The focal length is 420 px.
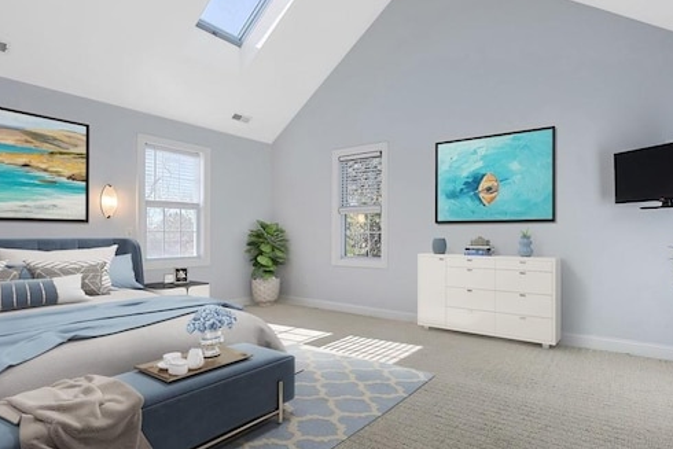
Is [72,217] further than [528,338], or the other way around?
[72,217]

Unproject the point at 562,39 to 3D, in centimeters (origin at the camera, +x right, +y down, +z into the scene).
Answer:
(232, -190, 413)

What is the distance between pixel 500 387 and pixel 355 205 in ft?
11.5

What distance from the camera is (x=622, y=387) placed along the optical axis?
2.87m

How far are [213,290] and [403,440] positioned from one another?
173 inches

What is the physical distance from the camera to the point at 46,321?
267 centimetres

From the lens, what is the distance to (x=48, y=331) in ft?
7.94

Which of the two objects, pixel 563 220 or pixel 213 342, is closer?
pixel 213 342

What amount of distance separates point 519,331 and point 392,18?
4.19 m

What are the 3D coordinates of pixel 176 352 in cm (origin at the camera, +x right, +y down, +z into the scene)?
(-90, 73, 246)

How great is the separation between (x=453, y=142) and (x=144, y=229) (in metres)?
3.92

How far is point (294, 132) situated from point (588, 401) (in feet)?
17.4

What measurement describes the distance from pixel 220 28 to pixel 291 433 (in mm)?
4677

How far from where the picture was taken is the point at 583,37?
13.1ft

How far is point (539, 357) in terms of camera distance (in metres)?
3.62

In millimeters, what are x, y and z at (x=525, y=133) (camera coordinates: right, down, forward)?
(2030, -970, 4332)

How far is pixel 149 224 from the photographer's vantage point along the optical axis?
5490mm

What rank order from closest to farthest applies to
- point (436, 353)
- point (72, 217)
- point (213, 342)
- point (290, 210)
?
point (213, 342) < point (436, 353) < point (72, 217) < point (290, 210)

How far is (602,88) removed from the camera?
3875 millimetres

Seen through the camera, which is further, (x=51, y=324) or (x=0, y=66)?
(x=0, y=66)

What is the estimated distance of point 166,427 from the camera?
1.89 meters

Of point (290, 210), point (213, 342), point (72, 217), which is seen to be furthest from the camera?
point (290, 210)

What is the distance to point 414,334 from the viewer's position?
180 inches
